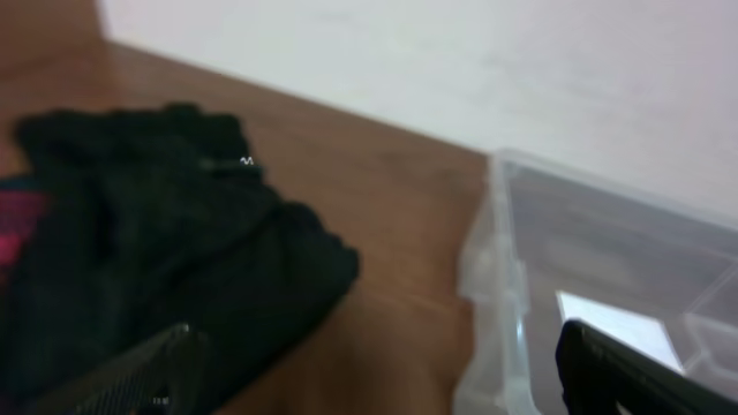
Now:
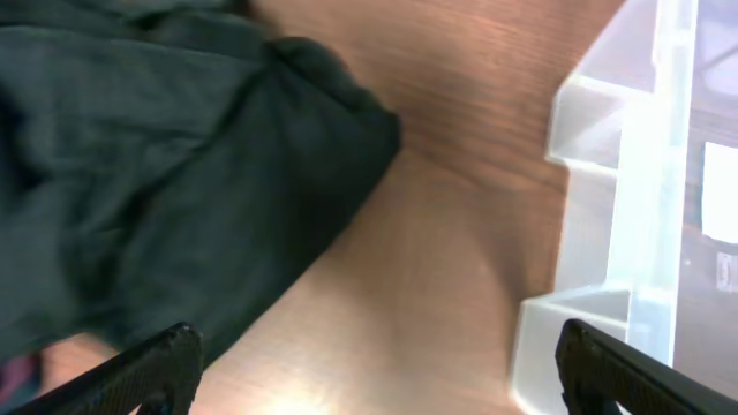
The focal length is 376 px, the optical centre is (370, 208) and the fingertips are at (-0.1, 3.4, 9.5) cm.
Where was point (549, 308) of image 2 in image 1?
[470, 395]
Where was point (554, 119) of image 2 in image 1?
[460, 270]
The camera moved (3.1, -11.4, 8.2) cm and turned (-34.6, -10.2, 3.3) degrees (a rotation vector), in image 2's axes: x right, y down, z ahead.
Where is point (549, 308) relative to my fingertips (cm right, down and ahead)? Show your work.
Match in image 1: (470, 395)
Lens distortion: small
Without the rotation = (470, 395) rotated by (34.6, 10.2, -3.3) degrees = (538, 150)
Disparity in y = 150 − 308 = -158 px
Pixels from centre = 150 − 208 = -58 px
Depth = (focal length × move down − pixels from centre × move ahead) ÷ disparity = (376 × (-11.4) − (-58) × 8.2) ÷ (-158) = (-4286.4 − (-475.6)) ÷ (-158) = -3810.8 ÷ (-158) = 24.1 cm
Right of the camera ≈ 11.6 cm
Down from the camera ≈ 6.5 cm
Offset = (right, down, depth) − fingertips = (11.6, 6.5, 24.1) − (-0.1, 3.4, 9.5) = (11.7, 3.1, 14.6) cm
Is that point where the fingertips would close? no
